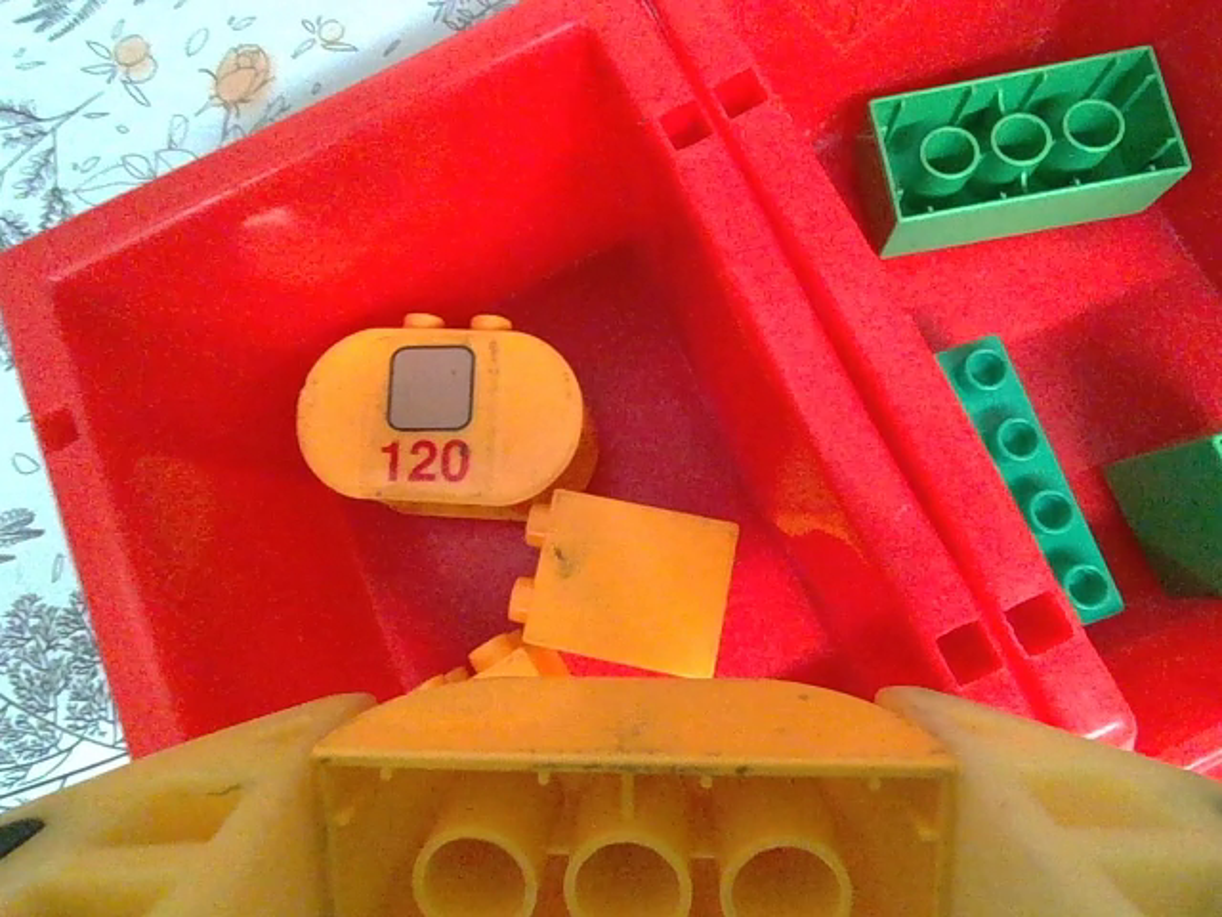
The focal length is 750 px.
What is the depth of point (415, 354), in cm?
16.2
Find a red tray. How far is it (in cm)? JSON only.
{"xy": [802, 342], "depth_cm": 11.0}
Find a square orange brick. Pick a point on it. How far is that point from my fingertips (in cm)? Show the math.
Where the fingertips would meet: at (631, 732), depth ≈ 9.4 cm
Square orange brick: at (631, 585), depth ≈ 14.9 cm
Ahead = object depth - fingertip depth = 14.9 - 9.4 = 5.5 cm
Right of the fingertips ≈ 0.1 cm
Down from the fingertips ≈ -0.9 cm
Straight-line distance = √(ahead² + right² + down²) = √(5.5² + 0.1² + (-0.9)²) = 5.6 cm
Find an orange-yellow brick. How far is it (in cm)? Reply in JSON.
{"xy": [631, 793], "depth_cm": 7.0}
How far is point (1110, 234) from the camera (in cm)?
18.3
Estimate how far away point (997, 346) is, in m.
0.162
